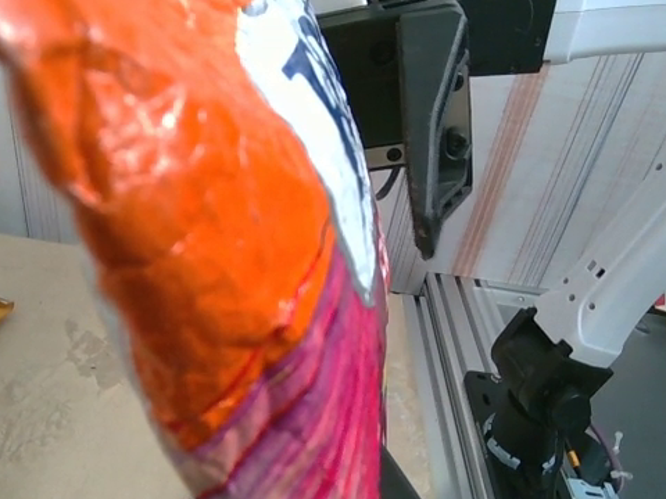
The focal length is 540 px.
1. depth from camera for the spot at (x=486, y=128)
700 millimeters
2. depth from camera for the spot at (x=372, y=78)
184 millimeters
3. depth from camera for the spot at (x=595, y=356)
437 millimeters
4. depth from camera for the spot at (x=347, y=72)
181 millimeters
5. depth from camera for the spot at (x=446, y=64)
158 millimeters
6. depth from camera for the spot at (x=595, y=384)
451 millimeters
